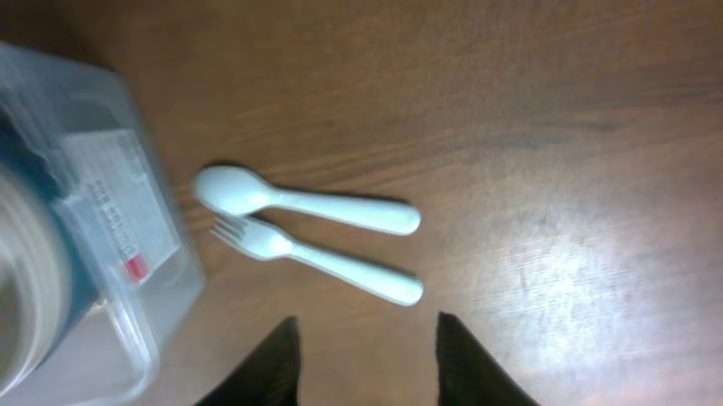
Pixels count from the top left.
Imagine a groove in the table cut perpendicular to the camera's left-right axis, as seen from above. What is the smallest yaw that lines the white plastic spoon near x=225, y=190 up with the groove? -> 77°
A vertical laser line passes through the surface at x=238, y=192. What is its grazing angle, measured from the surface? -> 85°
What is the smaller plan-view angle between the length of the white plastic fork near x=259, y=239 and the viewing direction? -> 69°
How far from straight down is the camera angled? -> 16°
